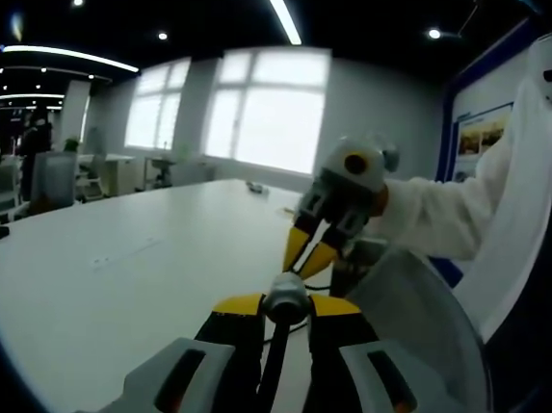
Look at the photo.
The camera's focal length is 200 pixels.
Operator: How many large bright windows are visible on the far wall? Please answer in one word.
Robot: Two
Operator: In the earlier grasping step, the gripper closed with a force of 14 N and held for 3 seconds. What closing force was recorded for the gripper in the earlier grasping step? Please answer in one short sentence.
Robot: The recorded closing force was 14 N.
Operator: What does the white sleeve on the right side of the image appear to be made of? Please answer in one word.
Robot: Fabric
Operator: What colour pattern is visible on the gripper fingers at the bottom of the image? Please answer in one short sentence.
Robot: The fingers are black with yellow sections at their tips.
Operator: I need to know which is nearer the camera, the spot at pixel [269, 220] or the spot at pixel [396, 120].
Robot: the spot at pixel [269, 220]
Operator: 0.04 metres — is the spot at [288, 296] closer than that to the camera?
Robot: no
